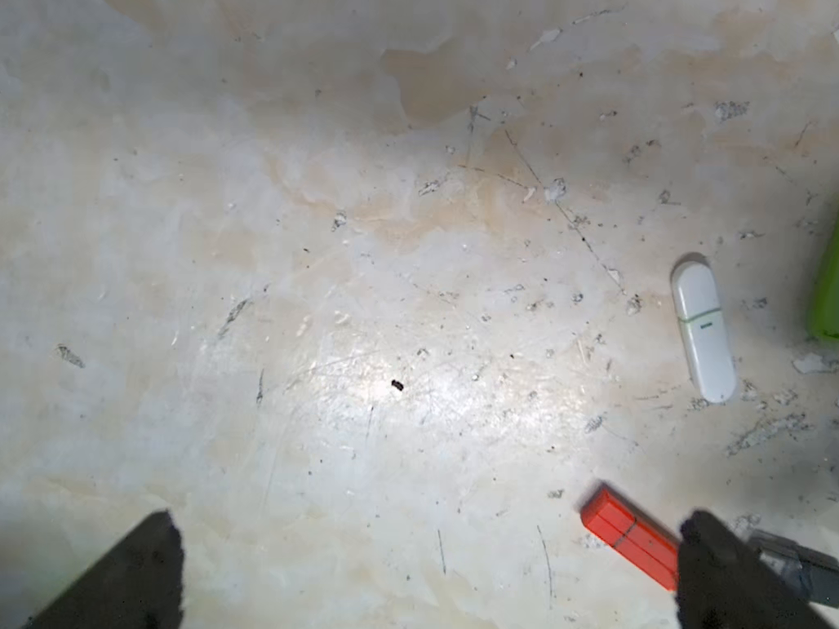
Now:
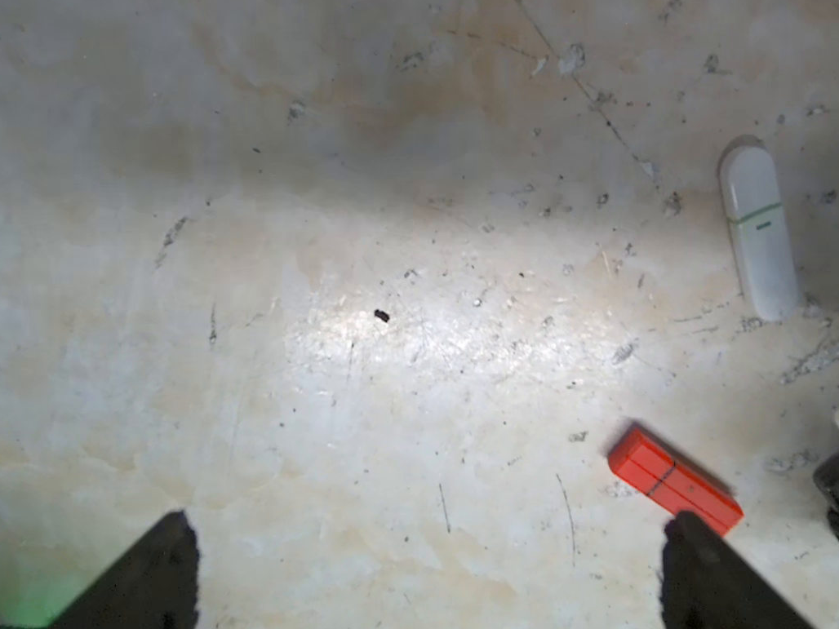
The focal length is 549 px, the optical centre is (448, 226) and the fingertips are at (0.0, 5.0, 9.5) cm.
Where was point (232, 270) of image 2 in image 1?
[279, 343]
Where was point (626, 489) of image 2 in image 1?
[595, 541]
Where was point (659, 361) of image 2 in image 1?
[623, 431]
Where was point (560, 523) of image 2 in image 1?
[539, 569]
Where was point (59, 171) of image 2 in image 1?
[151, 261]
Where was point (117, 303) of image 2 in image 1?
[184, 366]
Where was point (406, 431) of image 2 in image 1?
[412, 482]
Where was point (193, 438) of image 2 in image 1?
[235, 481]
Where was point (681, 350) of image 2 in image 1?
[642, 423]
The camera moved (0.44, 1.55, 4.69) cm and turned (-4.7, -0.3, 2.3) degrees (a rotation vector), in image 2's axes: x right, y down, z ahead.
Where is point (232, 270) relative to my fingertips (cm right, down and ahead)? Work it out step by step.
Match in image 1: (279, 343)
Lens distortion: small
Corrected for the turn = (279, 343) rotated by (4.7, 0.3, -2.3) degrees = (288, 303)
Parallax in x = 288 - 232 = 56 px
Pixels from centre = 288 - 448 = -160 px
Depth = (focal length · move right - pixels from centre · move ahead) / parallax = (549 · 0.44 - (-160) · 4.69) / 56 = (241.56 - (-750.4)) / 56 = 991.96 / 56 = 17.7 cm
Right of the camera = (x - centre x) · depth / focal length = (232 - 448) · 17.7 / 549 = -7.0 cm
Down from the camera = (y - centre y) · depth / focal length = (270 - 226) · 17.7 / 549 = 1.4 cm
Offset = (right, down, depth) - fingertips = (-7.0, 1.4, 17.7) - (0.0, 5.0, 9.5) = (-7.0, -3.6, 8.2) cm
Between the fingers? no
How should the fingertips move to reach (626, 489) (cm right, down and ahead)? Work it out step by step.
Match in image 1: (595, 541)
Lens distortion: small
Corrected for the turn = (595, 541) rotated by (4.7, 0.3, -2.3) degrees = (603, 478)
Parallax in x = 603 - 626 = -23 px
Pixels from centre = 603 - 448 = 155 px
Depth = (focal length · move right - pixels from centre · move ahead) / parallax = (549 · 0.44 - 155 · 4.69) / (-23) = (241.56 - 726.95) / (-23) = -485.39 / (-23) = 21.1 cm
Right of the camera ≈ 6.9 cm
Down from the camera ≈ 9.5 cm
Offset = (right, down, depth) - fingertips = (6.9, 9.5, 21.1) - (0.0, 5.0, 9.5) = (6.9, 4.5, 11.6) cm
Between the fingers? no
